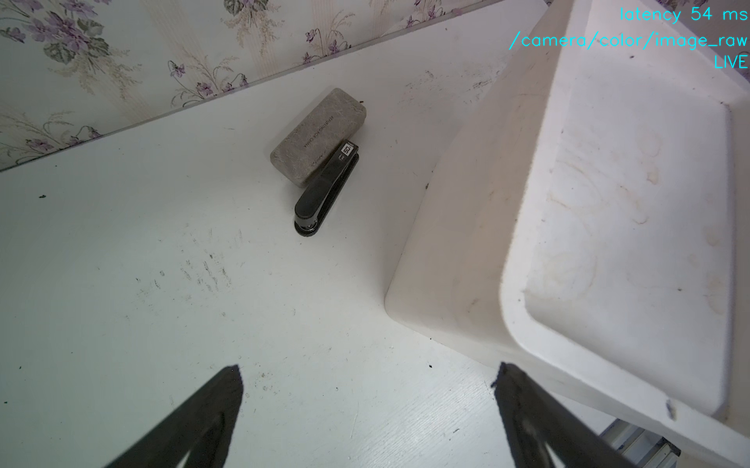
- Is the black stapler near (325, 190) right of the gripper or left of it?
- left
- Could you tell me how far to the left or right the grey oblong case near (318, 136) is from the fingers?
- 79 mm left
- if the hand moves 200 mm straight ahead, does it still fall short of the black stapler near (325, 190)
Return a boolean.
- true
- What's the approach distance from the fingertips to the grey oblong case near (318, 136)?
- 357 mm
